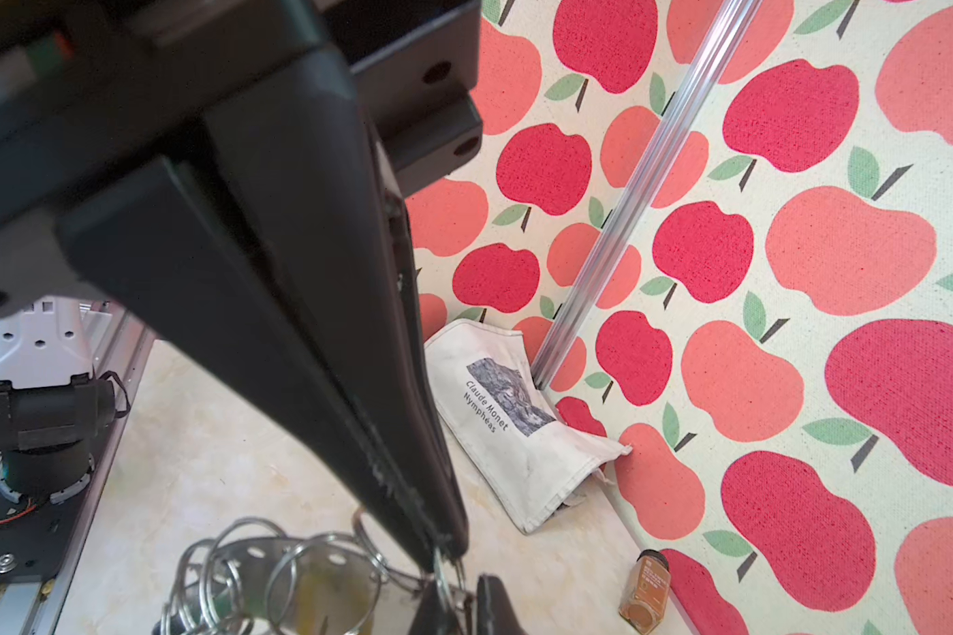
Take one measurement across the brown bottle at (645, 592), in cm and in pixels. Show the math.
Real size ~ 10.5 cm
Opposite edges: (636, 629), (657, 552)
Apparent size = sqrt((657 - 636)**2 + (629 - 552)**2) = 80 px
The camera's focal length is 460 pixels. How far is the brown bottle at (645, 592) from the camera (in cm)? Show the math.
Depth = focal length * real size / apparent size = 460 * 10.5 / 80 = 60.4 cm
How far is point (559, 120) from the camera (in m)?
0.750
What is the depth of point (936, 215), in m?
0.507
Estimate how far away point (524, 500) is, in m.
0.667
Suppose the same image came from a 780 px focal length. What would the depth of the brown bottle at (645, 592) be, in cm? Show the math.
Depth = focal length * real size / apparent size = 780 * 10.5 / 80 = 102.4 cm
